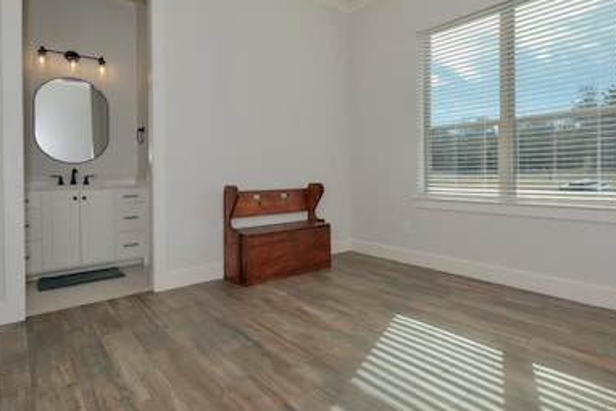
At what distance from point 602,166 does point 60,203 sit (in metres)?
4.64

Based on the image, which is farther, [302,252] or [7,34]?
[302,252]

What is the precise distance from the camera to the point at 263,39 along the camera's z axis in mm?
3889

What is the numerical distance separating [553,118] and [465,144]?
0.85 m

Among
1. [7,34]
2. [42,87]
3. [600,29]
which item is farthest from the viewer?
[42,87]

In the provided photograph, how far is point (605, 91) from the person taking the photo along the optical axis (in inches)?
91.4

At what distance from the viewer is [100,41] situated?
4549 millimetres

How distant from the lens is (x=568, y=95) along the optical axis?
2.52m

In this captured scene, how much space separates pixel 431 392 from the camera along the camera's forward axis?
5.69ft

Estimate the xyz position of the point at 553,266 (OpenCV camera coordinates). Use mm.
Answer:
(1899, 469, 2688)

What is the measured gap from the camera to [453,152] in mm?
3484

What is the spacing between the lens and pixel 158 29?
3.34 metres

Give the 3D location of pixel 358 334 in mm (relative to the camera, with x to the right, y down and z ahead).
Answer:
(338, 771, 2376)

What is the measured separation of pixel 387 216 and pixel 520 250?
1521 millimetres

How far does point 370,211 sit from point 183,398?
291 cm

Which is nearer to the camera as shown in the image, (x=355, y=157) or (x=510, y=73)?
(x=510, y=73)

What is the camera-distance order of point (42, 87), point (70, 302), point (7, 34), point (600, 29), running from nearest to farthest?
1. point (600, 29)
2. point (7, 34)
3. point (70, 302)
4. point (42, 87)

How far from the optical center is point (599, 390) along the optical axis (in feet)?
5.15

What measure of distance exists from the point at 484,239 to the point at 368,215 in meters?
1.50

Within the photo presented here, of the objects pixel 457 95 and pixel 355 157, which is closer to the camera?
pixel 457 95

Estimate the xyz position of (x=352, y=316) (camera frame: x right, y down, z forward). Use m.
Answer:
(0.33, 0.74, 2.66)

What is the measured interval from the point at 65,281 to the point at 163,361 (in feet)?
7.31

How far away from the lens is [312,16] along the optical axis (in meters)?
4.19
